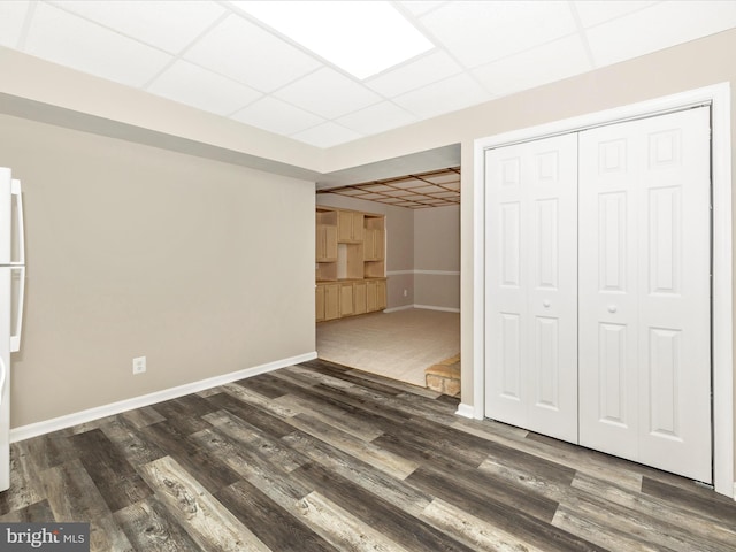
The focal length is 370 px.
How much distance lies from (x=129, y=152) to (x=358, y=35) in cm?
225

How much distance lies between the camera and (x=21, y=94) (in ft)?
7.50

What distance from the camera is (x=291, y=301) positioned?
447cm

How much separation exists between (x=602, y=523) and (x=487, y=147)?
2515 millimetres

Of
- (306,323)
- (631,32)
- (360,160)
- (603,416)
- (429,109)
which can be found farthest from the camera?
(306,323)

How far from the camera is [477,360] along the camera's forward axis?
301 centimetres

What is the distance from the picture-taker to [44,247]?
270 centimetres

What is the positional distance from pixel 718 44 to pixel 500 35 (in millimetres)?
1211

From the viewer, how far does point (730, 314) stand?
6.64 ft

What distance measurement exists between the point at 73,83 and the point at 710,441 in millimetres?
4553

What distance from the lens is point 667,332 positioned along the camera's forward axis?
2227 millimetres

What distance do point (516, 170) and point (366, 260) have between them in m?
5.62

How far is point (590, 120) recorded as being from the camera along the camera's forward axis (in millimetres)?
2447

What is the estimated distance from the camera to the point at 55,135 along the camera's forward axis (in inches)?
108

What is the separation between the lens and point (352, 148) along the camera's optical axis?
3910 mm

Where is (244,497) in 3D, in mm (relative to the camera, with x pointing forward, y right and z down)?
(1987, -670, 1200)

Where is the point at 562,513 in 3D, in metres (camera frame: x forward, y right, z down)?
(1.87, 0.99, 1.21)

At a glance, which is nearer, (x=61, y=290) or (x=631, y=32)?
(x=631, y=32)

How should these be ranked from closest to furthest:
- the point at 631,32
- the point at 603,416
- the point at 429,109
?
the point at 631,32, the point at 603,416, the point at 429,109

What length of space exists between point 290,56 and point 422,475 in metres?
2.68

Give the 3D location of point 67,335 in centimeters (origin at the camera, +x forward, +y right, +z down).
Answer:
(282, -232, 46)

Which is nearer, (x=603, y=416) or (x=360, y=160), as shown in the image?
(x=603, y=416)

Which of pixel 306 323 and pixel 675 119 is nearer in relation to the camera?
pixel 675 119
